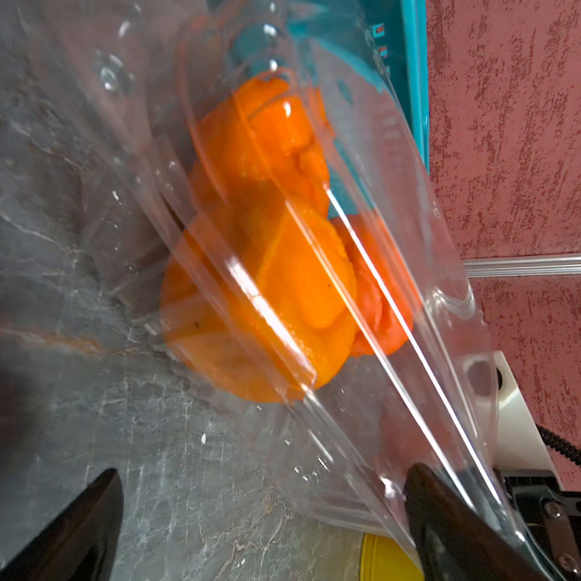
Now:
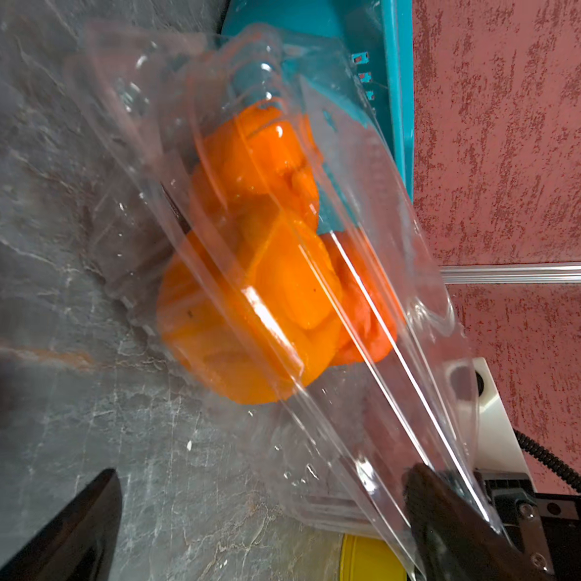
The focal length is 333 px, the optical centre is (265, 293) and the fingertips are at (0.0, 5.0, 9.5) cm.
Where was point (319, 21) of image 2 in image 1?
out of view
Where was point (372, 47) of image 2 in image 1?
[389, 12]
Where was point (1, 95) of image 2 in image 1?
[0, 64]
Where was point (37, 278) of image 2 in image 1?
[42, 258]
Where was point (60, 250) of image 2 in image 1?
[64, 230]
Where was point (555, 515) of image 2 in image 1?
out of view
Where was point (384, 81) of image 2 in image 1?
[401, 49]
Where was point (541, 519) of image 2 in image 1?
[569, 518]
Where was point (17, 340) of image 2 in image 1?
[21, 322]
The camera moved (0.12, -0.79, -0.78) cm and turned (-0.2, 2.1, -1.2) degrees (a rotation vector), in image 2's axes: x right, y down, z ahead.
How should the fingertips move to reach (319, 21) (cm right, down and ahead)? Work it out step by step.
Match in image 1: out of view, so can't triangulate
Depth ≈ 18.9 cm
Right of the camera ≈ 3.1 cm
Down from the camera ≈ -14.5 cm
Offset = (right, down, depth) − fingertips = (3.1, -14.5, 18.9) − (0.0, 5.0, 9.5) = (3.1, -19.5, 9.4) cm
Is that point where the fingertips would close? no
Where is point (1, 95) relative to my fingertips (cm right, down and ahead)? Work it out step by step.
Match in image 1: (0, 64)
Lens distortion: small
Corrected for the turn = (0, 64) rotated by (0.2, -2.1, 1.2) degrees = (-16, 49)
Parallax in y = 49 − 95 = -46 px
Pixels from centre = 49 − 293 = -244 px
Depth = (focal length × move down − pixels from centre × move ahead) / parallax = (333 × (-0.79) − (-244) × (-0.78)) / (-46) = (-263.07 − 190.32) / (-46) = -453.39 / (-46) = 9.9 cm
Right of the camera ≈ -7.8 cm
Down from the camera ≈ -5.5 cm
Offset = (right, down, depth) − fingertips = (-7.8, -5.5, 9.9) − (0.0, 5.0, 9.5) = (-7.8, -10.5, 0.4) cm
Is that point where the fingertips would close? no
